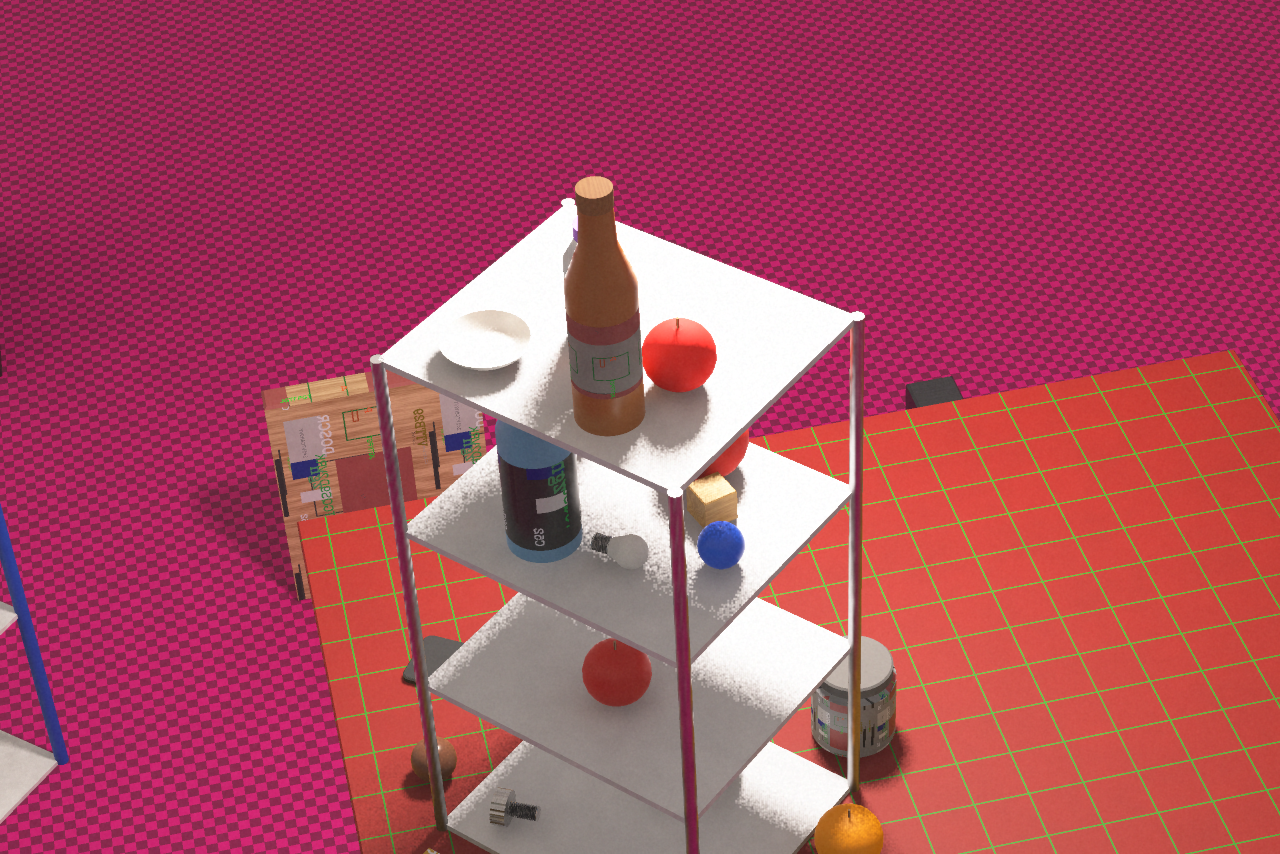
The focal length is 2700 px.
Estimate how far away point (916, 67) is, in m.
5.32
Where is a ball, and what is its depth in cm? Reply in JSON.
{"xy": [444, 758], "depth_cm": 274.1}
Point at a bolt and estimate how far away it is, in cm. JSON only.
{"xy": [510, 808], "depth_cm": 269.5}
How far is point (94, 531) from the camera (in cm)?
439.0
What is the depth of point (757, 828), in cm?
269.2
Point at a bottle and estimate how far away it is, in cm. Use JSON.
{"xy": [538, 496], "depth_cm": 236.4}
